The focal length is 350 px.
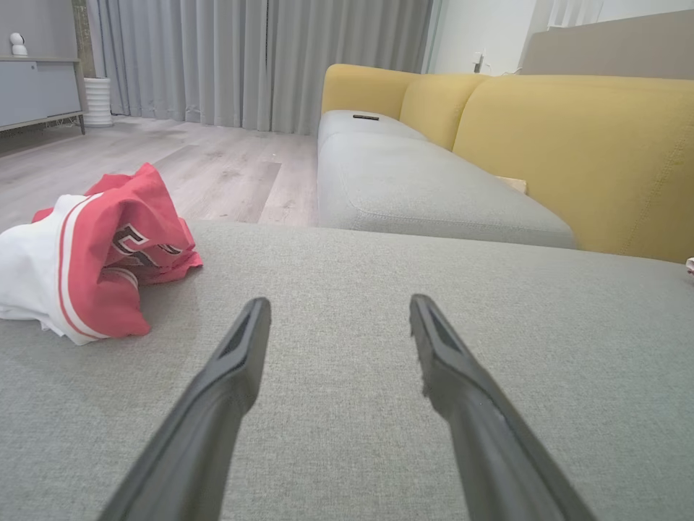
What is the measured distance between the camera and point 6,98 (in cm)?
183.3

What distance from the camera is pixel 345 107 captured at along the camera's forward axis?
9.543 feet

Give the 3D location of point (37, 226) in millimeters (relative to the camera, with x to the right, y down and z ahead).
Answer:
(-229, -25, 250)

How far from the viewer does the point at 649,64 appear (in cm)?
109.1

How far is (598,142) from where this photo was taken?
85.6 cm

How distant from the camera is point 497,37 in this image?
6.864 ft

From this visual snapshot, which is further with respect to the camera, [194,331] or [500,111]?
[500,111]

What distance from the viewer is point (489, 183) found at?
1.021 meters

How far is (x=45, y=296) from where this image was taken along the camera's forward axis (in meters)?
0.231

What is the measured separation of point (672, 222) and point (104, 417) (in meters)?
1.000

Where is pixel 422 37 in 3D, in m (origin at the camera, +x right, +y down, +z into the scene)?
(0.740, -2.193, 3.534)

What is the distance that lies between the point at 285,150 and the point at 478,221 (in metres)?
2.418

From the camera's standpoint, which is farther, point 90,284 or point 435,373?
point 90,284

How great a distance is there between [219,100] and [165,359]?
3.928 m

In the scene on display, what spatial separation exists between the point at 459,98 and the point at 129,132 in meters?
2.607

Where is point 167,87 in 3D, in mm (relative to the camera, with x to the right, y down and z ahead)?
(-1797, -1736, 3509)

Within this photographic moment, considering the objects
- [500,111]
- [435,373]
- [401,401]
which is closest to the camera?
[435,373]

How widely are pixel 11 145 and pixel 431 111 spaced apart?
102.59 inches

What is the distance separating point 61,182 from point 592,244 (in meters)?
2.123

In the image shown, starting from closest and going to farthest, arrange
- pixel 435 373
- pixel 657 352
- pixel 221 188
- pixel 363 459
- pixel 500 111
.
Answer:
pixel 435 373
pixel 363 459
pixel 657 352
pixel 500 111
pixel 221 188

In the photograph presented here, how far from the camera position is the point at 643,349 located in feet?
1.086

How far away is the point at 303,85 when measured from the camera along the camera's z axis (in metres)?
3.638

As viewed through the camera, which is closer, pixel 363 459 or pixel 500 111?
pixel 363 459
